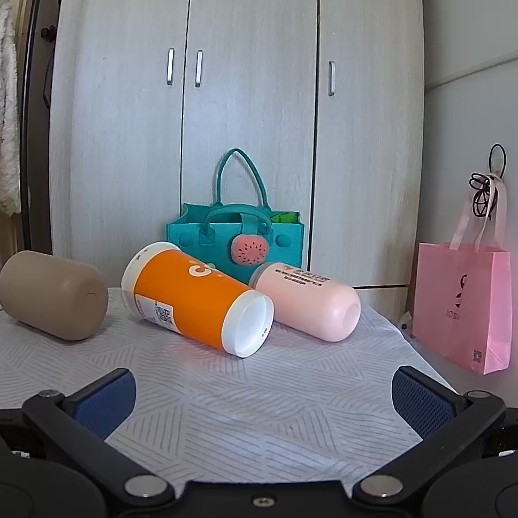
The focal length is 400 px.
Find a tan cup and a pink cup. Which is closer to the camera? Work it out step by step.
Tan cup: at (54, 294), depth ~ 32.8 cm
Pink cup: at (309, 301), depth ~ 38.3 cm
Compare the depths: 32.8 < 38.3
Closer: tan cup
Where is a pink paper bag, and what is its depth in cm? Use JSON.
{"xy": [464, 310], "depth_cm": 81.3}
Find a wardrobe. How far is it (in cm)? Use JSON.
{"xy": [247, 84], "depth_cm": 94.4}
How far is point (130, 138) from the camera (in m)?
0.924
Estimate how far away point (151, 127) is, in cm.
92.8
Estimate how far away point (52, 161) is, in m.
0.895
